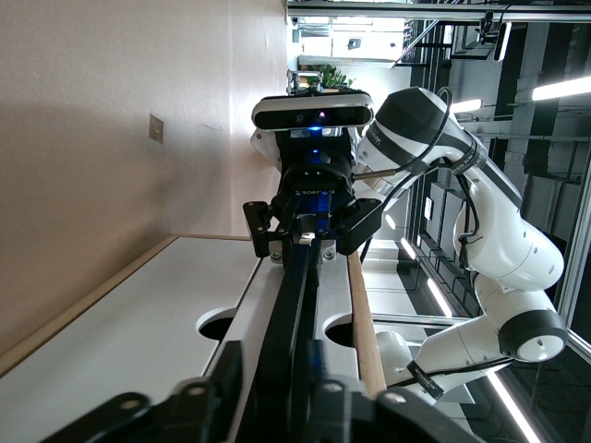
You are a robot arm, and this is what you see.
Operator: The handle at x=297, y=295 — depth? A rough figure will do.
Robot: It's roughly 0.20 m from the lens.
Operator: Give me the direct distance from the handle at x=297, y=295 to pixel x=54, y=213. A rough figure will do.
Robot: About 0.17 m apart.
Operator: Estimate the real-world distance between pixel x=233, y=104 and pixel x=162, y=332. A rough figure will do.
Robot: Roughly 0.51 m in a straight line.
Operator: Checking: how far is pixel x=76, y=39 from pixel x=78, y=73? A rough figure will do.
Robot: 0.02 m
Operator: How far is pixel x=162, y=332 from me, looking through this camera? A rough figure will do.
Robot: The camera is 0.23 m from pixel x=162, y=332.
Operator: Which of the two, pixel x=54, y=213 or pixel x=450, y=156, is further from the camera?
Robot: Pixel x=450, y=156 is the more distant one.
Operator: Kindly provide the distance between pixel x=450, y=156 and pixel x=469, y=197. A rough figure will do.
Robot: I'd say 0.10 m.
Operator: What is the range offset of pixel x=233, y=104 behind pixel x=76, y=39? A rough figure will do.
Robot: About 0.41 m further away.
